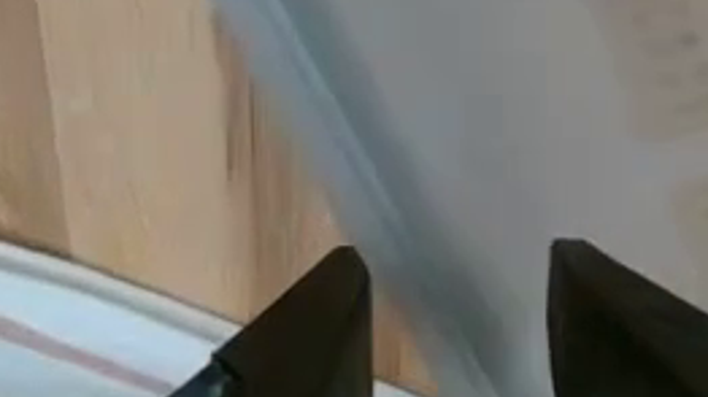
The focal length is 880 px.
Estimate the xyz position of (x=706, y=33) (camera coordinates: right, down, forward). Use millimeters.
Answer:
(91, -43, 224)

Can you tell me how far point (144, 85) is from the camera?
0.864ft

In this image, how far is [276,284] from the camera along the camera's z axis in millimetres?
295

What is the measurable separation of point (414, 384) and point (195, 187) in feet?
0.332

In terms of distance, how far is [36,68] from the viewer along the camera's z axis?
266 millimetres

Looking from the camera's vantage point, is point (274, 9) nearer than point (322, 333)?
No

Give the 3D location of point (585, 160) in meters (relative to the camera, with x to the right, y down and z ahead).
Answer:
(0.065, -0.011, 0.248)

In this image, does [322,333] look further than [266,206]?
No

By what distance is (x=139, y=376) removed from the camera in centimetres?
31.8

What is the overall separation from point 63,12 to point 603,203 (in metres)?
0.165

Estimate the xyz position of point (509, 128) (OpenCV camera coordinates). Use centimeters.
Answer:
(4.3, -2.0, 24.6)

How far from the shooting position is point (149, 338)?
311 mm

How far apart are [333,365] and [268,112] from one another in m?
0.192

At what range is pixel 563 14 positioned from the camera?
0.228 m

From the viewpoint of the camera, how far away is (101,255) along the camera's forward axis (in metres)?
0.298

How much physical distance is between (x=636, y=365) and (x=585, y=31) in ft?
0.543

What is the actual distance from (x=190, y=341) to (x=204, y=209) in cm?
5.3

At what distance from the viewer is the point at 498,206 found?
260mm

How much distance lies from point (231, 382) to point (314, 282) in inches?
0.93

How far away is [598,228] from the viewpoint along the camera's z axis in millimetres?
258
